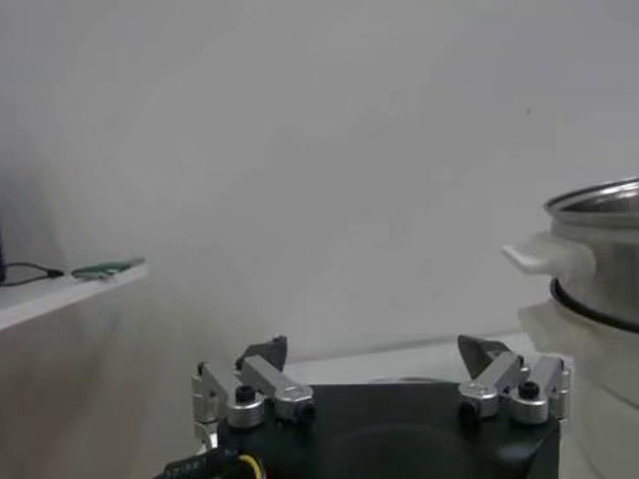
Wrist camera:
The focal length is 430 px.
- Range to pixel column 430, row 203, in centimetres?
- 63.7 cm
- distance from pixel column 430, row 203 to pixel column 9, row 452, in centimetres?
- 92.6 cm
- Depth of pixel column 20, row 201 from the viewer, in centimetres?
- 77.6 cm
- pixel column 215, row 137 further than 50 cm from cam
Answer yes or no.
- yes
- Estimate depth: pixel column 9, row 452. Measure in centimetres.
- 86.5 cm
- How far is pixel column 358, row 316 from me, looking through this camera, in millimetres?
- 687 mm
